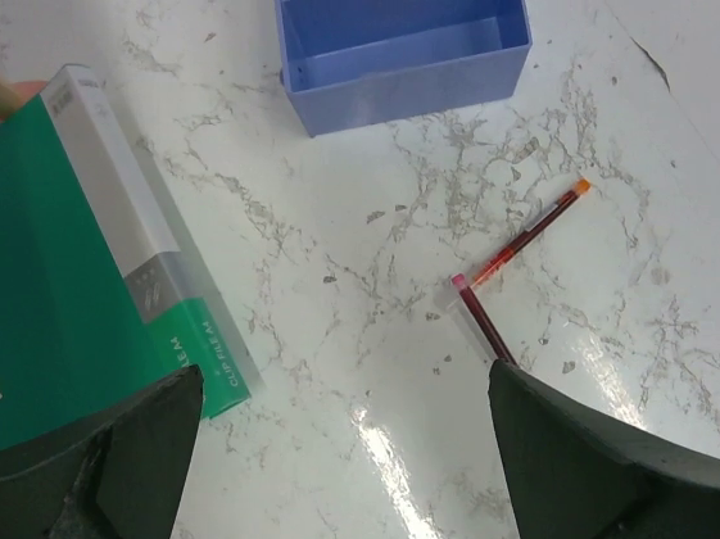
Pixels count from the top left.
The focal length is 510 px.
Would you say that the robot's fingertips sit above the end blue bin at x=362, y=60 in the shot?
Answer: No.
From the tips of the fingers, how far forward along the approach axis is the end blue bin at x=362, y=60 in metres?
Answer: Approximately 0.346 metres.
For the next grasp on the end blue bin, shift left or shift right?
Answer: Going by the photo, right.
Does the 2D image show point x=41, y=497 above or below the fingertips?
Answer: Point x=41, y=497 appears below the fingertips in the 2D image.
